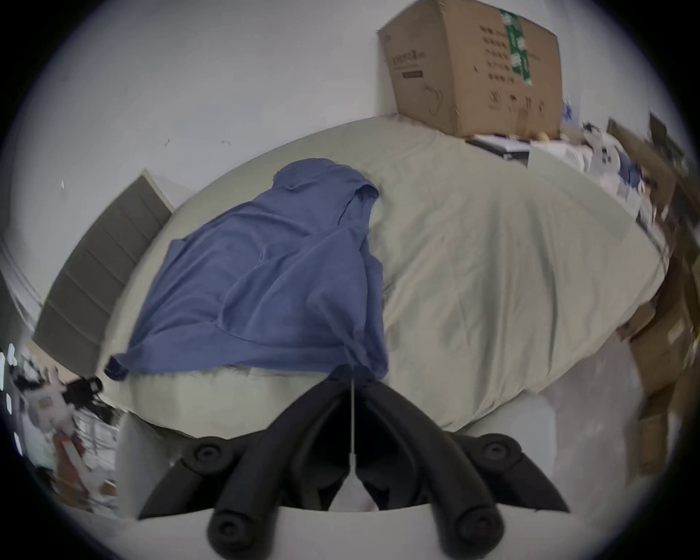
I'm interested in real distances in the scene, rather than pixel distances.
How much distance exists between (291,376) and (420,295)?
15.5 cm

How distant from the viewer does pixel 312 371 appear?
0.599 ft

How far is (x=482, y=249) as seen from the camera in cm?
22.1

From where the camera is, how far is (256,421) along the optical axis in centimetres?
16.3

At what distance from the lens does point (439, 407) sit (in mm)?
142

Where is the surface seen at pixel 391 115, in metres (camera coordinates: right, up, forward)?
(0.205, 0.817, 0.808)

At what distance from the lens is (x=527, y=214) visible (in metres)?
0.234

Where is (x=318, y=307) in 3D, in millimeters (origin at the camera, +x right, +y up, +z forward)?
(-29, -25, 186)

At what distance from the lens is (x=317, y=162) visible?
0.449 meters

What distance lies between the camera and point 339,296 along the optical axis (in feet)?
0.603

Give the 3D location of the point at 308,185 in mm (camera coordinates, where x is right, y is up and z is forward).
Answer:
(-89, 203, 411)

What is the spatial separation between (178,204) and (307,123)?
0.988m

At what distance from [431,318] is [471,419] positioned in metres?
0.103

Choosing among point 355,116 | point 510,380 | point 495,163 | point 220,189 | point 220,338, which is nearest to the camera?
point 510,380

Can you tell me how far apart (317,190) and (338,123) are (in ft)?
2.653

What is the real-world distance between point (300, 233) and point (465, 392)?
0.303 metres

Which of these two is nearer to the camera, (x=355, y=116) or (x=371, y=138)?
(x=371, y=138)

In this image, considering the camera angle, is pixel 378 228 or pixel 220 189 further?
pixel 220 189

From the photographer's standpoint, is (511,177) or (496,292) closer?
(496,292)

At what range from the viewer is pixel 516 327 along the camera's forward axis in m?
0.157

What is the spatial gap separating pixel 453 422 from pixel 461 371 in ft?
0.148

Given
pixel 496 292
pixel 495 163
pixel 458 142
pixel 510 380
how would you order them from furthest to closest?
1. pixel 458 142
2. pixel 495 163
3. pixel 496 292
4. pixel 510 380

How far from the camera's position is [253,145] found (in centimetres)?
89.3
